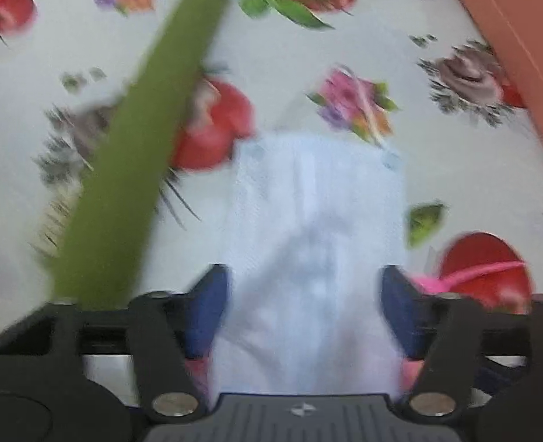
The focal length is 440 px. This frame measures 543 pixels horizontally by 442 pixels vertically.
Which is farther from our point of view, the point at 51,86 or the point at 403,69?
the point at 403,69

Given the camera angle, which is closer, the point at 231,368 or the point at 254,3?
the point at 231,368

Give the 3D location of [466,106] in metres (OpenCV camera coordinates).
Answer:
(0.140, -0.081, 0.285)

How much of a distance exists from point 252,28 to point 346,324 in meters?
0.201

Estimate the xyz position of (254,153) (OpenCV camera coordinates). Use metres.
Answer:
(-0.009, -0.035, 0.229)

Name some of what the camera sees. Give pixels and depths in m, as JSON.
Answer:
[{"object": "pale blue face mask", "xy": [312, 215], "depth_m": 0.216}, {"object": "long green plush toothbrush", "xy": [167, 98], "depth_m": 0.215}, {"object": "feathers", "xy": [476, 271], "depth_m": 0.225}]

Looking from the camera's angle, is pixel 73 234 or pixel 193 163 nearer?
pixel 73 234

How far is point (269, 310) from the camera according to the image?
0.641ft

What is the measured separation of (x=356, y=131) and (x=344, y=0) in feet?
0.436

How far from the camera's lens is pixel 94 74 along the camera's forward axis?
235mm

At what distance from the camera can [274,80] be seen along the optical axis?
0.851 ft

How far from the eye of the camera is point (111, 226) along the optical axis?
0.582ft

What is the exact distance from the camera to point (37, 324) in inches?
3.40

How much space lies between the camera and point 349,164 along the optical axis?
23.4cm

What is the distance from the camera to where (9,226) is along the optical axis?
0.556 feet

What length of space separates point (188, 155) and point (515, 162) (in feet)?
0.716

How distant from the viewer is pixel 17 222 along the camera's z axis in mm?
174

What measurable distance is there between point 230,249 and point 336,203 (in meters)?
0.059
